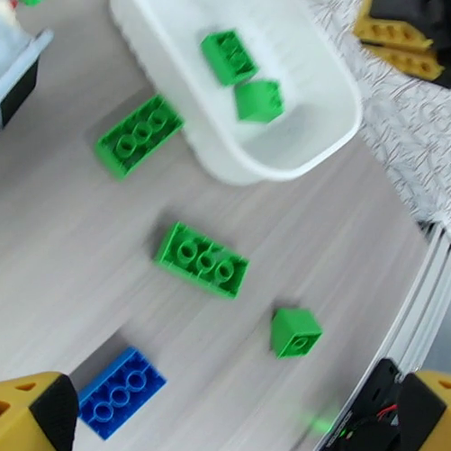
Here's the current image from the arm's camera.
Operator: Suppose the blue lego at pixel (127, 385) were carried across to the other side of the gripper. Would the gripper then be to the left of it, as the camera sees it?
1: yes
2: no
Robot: 1
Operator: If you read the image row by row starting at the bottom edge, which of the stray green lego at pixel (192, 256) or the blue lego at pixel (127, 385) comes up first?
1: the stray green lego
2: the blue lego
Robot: 2
